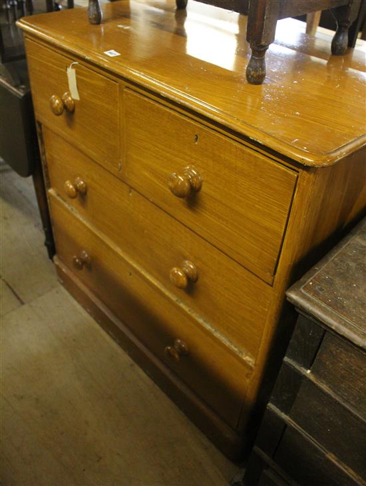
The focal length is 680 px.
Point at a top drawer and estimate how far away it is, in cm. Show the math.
Pixel: (226, 182)
Endpoints: (124, 102), (281, 241)
Size in pixels = √((281 - 124)² + (241 - 102)²) = 210 px
Actual size ≈ 42.0 cm
Distance = focal length × actual size / size in pixels = 680 × 42.0 / 210 = 136.0 cm
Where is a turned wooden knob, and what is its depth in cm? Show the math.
Pixel: (185, 182)
Endpoints: (170, 188), (200, 175)
Size in pixels = √((200 - 170)² + (188 - 175)²) = 33 px
Actual size ≈ 6.8 cm
Distance = focal length × actual size / size in pixels = 680 × 6.8 / 33 = 140.1 cm
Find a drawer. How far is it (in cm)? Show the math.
Pixel: (154, 316)
Endpoints: (50, 202), (241, 404)
Size in pixels = √((241 - 50)² + (404 - 202)²) = 278 px
Actual size ≈ 73.7 cm
Distance = focal length × actual size / size in pixels = 680 × 73.7 / 278 = 180.3 cm
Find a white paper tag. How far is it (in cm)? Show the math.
Pixel: (72, 82)
Endpoints: (70, 64), (74, 99)
Size in pixels = √((74 - 70)² + (99 - 64)²) = 35 px
Actual size ≈ 8.3 cm
Distance = focal length × actual size / size in pixels = 680 × 8.3 / 35 = 161.3 cm
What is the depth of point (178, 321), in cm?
170.2
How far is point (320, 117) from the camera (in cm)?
129.8
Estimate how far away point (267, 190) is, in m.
1.273
